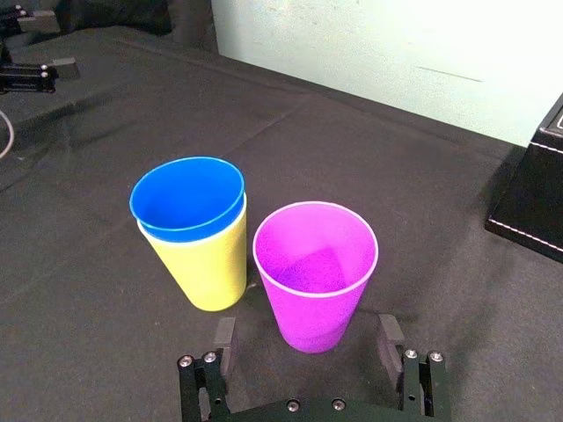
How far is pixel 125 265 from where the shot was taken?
0.911 ft

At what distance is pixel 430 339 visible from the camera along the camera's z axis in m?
0.224

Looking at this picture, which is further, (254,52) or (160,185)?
(254,52)

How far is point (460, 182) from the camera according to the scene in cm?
33.5

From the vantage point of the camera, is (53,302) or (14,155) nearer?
(53,302)

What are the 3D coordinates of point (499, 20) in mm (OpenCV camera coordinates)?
(335, -307, 537)

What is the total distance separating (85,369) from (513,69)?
2.274 feet

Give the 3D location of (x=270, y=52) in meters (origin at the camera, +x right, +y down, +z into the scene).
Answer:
(-0.038, -0.423, 0.886)

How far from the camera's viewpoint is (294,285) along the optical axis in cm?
23.6

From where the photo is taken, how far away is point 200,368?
0.489 ft

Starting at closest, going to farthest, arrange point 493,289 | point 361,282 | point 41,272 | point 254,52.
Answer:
point 361,282, point 493,289, point 41,272, point 254,52

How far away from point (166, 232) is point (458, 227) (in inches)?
9.42

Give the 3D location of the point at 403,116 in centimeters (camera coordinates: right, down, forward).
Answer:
(14.6, -12.4, 42.8)

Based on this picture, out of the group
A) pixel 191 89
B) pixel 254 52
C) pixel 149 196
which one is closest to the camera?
pixel 149 196

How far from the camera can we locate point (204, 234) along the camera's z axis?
0.587ft

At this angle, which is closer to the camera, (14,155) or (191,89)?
(14,155)

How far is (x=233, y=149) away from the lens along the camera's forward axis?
39.3 cm

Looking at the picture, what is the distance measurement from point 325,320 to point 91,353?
16.0cm

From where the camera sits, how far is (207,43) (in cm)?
84.0

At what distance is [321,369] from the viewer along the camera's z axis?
0.698 feet

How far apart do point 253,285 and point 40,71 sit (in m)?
0.271

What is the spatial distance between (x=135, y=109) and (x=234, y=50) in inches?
23.47

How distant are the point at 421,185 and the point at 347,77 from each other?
526 mm
